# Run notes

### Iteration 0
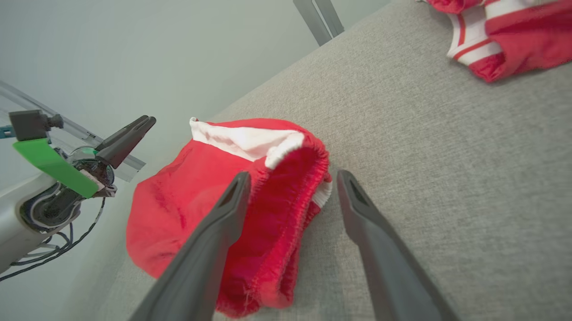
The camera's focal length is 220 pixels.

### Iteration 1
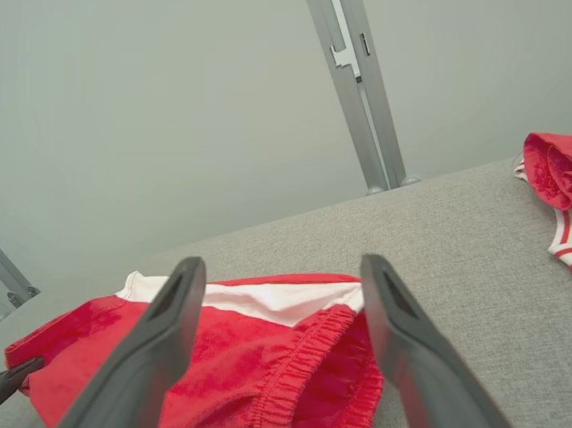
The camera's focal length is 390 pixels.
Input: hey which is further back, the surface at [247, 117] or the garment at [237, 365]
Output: The surface at [247, 117]
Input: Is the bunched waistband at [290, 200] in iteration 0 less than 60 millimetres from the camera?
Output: No
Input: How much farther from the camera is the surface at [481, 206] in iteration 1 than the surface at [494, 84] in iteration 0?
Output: 223 millimetres
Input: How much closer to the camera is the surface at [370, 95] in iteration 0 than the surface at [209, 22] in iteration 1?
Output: 485 millimetres
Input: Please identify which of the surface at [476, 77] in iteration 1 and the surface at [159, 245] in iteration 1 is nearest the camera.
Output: The surface at [476, 77] in iteration 1
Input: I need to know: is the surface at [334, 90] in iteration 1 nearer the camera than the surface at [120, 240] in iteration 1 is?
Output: Yes
